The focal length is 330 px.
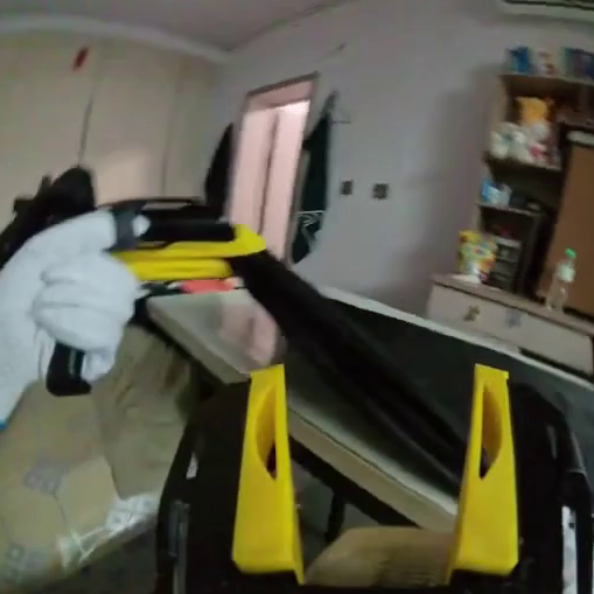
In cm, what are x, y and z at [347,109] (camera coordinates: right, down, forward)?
(32.8, -156.6, 255.5)

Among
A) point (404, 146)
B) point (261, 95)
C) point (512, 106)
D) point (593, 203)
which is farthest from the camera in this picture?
point (261, 95)

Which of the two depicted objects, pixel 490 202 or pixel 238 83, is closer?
pixel 490 202

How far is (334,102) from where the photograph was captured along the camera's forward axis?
2630 mm

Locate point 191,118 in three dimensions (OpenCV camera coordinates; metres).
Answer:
(-1.307, -2.100, 3.678)

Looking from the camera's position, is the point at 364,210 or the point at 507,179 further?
the point at 364,210

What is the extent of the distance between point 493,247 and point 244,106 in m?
2.97

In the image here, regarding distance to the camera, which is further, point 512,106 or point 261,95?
point 261,95

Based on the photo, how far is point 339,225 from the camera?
106.78 inches

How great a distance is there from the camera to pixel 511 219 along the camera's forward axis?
1.60 metres

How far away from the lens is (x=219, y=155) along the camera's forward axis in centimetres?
362.4

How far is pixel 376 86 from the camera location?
233.3 cm

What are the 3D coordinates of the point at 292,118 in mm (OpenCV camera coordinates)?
(-126, -1800, 3198)

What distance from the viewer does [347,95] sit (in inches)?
99.68

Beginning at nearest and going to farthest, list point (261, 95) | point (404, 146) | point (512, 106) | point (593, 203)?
point (593, 203), point (512, 106), point (404, 146), point (261, 95)

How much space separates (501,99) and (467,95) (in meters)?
0.33

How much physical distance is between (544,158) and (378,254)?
1.35 metres

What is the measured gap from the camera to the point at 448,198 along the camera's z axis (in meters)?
2.03

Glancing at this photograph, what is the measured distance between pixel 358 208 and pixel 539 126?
4.722 feet

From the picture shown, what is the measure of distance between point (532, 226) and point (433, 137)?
1.01m

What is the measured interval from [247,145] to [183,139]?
85.3 cm

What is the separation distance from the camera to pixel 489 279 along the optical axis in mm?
1673

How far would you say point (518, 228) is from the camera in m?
1.56
